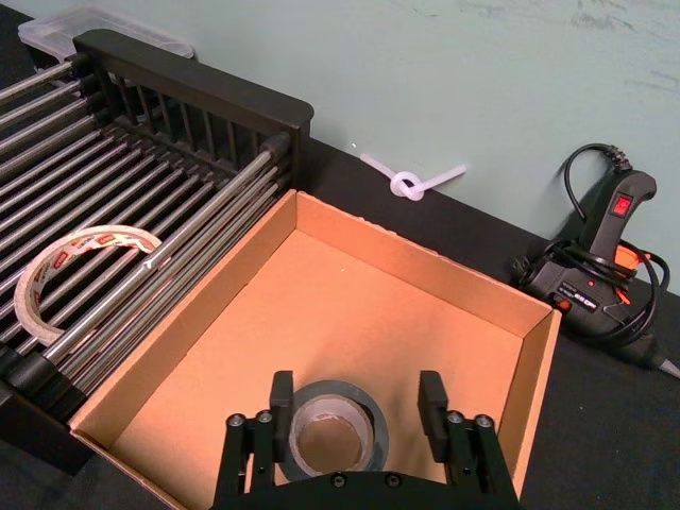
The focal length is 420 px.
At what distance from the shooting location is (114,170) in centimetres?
35.0

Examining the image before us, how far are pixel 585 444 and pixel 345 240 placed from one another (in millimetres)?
202

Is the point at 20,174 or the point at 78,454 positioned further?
the point at 20,174

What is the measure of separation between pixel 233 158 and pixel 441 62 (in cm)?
17.5

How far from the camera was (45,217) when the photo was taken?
0.310 metres

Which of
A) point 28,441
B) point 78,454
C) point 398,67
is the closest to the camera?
point 28,441

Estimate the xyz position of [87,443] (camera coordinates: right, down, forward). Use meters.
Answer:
(-0.121, 0.087, 0.197)

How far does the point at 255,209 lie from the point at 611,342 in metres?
0.252

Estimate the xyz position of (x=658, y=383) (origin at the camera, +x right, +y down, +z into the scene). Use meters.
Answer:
(0.211, 0.081, 0.277)

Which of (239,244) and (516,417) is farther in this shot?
(239,244)

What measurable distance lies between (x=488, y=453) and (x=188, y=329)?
18.2 centimetres

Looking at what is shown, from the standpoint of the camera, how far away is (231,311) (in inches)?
11.23

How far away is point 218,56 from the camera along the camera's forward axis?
1.376 ft

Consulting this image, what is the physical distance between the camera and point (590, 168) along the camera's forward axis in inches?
11.60

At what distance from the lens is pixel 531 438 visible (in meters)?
0.209

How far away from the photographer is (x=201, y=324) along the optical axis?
26.5cm

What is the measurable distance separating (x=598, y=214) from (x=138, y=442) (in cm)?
31.4

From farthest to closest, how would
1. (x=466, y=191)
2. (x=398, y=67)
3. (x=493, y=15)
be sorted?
(x=466, y=191) > (x=398, y=67) > (x=493, y=15)

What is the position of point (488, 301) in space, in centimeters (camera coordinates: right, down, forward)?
(9.9, 2.7, 28.3)

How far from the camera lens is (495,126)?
1.022 feet

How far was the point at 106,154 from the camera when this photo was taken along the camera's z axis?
35.9 centimetres

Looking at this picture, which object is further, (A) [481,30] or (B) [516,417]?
(A) [481,30]

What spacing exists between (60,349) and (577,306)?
11.58 inches
